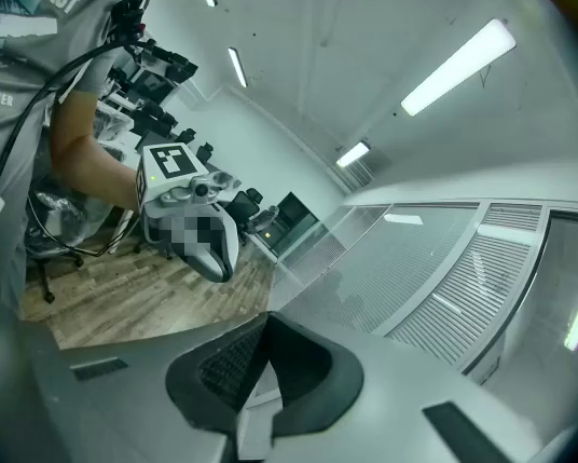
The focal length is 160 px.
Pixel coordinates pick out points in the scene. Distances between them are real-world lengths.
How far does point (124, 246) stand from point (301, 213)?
197.67 inches

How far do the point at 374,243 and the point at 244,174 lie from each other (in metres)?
4.728

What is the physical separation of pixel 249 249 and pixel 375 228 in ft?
11.247

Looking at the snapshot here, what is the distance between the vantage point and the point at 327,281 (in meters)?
2.089

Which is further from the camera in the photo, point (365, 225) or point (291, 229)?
point (291, 229)

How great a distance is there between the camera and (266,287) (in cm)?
346.5

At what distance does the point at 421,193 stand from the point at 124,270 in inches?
139.46

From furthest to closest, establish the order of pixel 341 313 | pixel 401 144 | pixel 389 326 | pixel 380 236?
pixel 401 144 → pixel 380 236 → pixel 341 313 → pixel 389 326

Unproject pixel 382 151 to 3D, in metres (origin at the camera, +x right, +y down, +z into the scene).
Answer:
(2.417, -2.031, 3.712)

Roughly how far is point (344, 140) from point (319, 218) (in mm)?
2581

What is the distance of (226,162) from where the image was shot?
16.960 ft

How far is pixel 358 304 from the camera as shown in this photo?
132.3 cm

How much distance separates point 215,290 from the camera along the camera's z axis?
2084 mm

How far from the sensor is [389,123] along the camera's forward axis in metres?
2.857

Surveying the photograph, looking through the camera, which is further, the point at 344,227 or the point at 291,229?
the point at 291,229

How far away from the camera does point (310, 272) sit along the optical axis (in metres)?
2.784

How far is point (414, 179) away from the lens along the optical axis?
2.259 meters

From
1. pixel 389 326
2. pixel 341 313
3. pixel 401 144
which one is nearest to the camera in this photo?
pixel 389 326

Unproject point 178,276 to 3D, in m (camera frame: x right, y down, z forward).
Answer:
(-1.374, 0.570, 1.724)

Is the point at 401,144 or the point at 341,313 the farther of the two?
the point at 401,144

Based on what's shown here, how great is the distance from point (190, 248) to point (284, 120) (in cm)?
595.5

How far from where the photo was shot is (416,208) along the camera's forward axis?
5.629ft

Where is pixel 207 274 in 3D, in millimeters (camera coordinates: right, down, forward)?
(-96, 51, 174)
